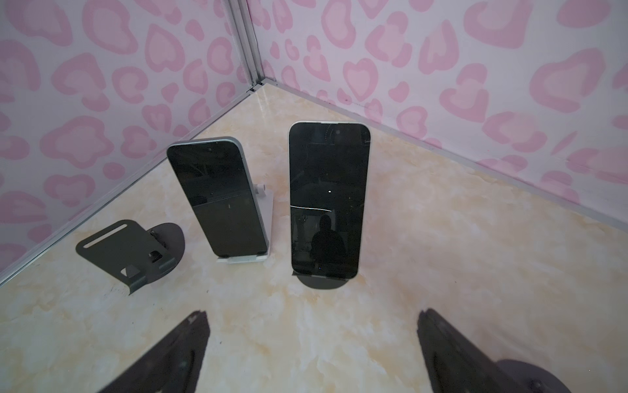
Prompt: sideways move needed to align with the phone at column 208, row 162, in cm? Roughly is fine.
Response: left: 10

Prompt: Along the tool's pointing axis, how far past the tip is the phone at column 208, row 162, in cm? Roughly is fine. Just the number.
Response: 14

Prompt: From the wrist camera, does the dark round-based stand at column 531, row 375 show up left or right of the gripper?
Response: right

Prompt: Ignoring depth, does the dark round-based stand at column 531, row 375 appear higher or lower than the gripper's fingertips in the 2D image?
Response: lower

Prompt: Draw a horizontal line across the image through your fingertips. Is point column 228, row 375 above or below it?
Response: below

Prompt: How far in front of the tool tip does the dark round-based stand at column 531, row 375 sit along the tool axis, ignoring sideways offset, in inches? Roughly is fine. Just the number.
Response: 2

